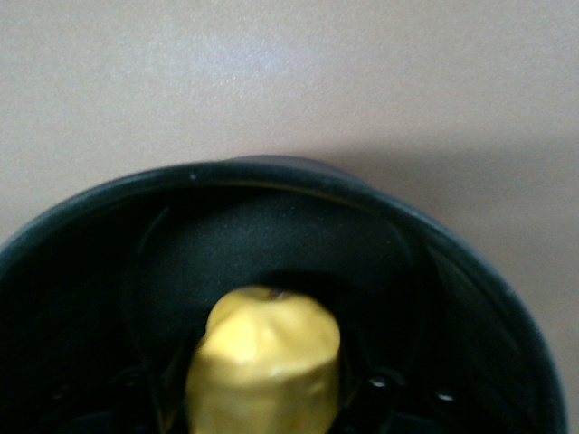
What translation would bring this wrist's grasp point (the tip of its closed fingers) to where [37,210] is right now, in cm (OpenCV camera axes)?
(-11.3, -6.4, 0.5)

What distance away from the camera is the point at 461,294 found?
12.1 cm

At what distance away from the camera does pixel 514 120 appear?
0.487 feet

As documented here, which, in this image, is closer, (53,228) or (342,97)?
(53,228)

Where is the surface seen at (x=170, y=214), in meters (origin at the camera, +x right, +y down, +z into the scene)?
(-0.055, -0.002, 0.159)

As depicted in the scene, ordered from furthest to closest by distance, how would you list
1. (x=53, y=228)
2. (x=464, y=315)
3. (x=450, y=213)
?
(x=450, y=213)
(x=464, y=315)
(x=53, y=228)

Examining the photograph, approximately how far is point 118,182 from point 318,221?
0.307 ft

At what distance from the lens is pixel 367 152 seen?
0.508 ft

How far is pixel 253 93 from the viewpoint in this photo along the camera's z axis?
15.1 centimetres

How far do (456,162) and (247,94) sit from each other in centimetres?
9.6

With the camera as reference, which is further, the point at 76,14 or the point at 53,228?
the point at 76,14

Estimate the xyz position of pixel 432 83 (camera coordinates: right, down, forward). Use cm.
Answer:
(5.9, -5.7, 14.6)

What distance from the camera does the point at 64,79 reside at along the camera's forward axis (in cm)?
15.3

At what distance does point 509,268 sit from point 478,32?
106 millimetres

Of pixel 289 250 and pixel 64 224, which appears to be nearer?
pixel 64 224

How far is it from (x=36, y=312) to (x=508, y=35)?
20.3cm

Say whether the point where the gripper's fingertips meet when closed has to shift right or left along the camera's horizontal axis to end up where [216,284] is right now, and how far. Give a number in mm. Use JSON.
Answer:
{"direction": "left", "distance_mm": 25}

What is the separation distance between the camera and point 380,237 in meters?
0.16

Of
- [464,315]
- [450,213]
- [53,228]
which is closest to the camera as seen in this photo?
[53,228]

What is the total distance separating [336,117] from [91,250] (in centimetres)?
11.2

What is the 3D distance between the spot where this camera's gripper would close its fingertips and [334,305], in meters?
0.04

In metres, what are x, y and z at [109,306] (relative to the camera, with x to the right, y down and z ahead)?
(-0.081, 0.039, 0.154)

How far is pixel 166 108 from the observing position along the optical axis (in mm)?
154

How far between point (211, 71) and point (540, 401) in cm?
15.9

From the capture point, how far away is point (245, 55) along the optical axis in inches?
5.80

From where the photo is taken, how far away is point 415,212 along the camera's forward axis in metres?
0.08
